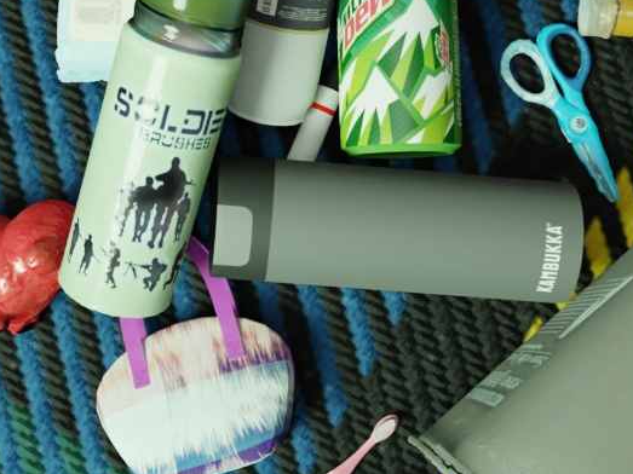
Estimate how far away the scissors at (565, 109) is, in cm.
79.3
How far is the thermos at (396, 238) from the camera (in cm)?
74.3
